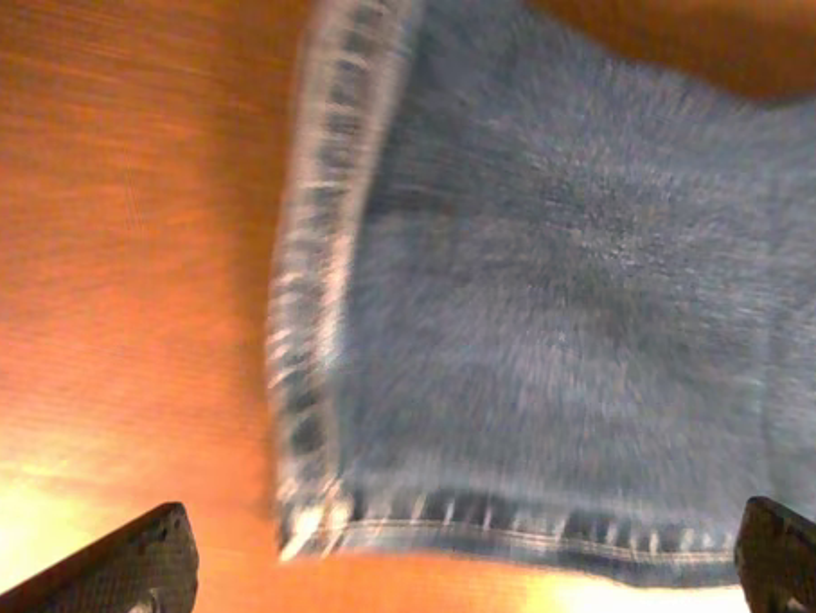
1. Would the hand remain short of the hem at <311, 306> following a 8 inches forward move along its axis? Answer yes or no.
No
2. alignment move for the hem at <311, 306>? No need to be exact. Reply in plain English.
Move 2 inches left and 0 inches up to align with the hem at <311, 306>.
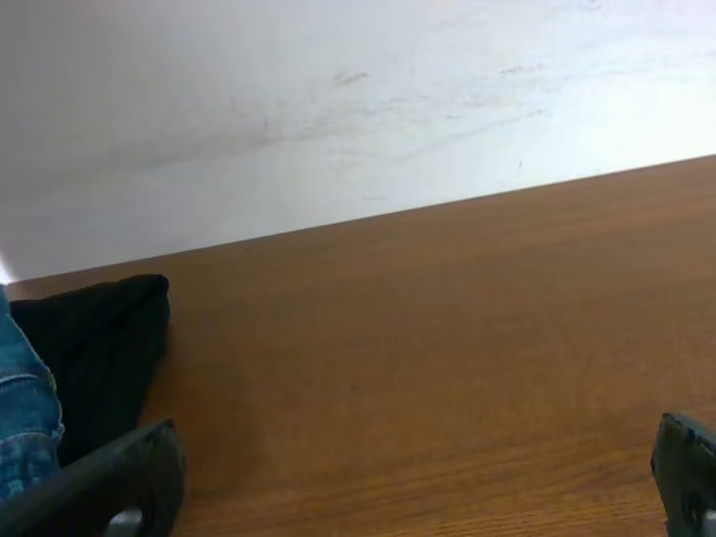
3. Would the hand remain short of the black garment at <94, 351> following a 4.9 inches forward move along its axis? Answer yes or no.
Yes
